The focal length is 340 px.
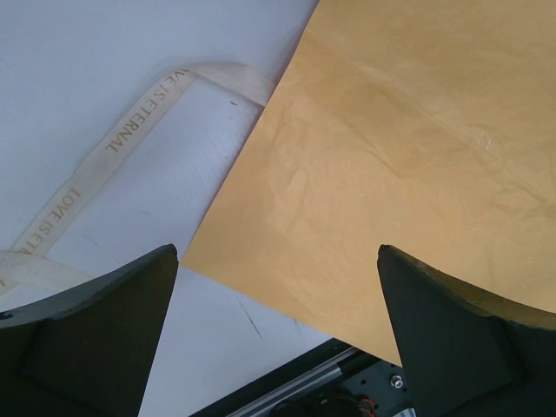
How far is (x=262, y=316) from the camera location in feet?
1.154

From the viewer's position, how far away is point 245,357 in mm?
357

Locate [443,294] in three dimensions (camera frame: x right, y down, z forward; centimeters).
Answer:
(4.3, 2.1, 8.9)

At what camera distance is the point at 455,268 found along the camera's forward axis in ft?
1.257

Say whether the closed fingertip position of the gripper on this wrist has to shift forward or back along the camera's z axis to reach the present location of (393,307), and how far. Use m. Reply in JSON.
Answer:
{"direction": "back", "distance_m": 0.021}

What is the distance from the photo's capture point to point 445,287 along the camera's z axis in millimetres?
94

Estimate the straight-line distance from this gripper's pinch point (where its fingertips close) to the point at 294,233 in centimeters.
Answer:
18.7

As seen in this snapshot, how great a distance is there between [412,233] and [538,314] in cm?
30.3

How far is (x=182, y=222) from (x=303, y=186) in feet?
0.393

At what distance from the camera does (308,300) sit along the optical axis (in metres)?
0.355

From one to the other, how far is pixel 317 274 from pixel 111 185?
21.3 cm

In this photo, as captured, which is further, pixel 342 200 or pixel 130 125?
pixel 342 200

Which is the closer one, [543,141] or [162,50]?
[162,50]

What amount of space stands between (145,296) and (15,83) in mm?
270

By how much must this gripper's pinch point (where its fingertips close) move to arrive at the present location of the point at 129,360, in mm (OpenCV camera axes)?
(-45, 27, -47)

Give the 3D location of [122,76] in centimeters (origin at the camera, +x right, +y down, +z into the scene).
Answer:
(-13.6, -11.8, 28.8)

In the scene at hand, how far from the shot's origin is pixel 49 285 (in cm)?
30.7

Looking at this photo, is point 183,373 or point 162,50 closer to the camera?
point 162,50

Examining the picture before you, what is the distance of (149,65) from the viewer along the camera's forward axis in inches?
11.44

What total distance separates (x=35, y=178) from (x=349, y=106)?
0.288 m

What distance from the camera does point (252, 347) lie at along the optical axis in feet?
1.169

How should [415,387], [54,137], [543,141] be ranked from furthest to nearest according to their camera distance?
1. [543,141]
2. [54,137]
3. [415,387]

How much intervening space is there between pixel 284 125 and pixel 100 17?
0.176 meters

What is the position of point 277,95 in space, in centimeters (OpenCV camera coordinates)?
(-0.3, -10.7, 30.7)

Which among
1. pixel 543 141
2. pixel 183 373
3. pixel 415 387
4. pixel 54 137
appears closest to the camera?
pixel 415 387

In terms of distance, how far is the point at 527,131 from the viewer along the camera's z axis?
37.1cm

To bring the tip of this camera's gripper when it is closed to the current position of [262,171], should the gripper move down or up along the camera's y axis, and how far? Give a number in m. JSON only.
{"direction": "up", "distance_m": 0.057}
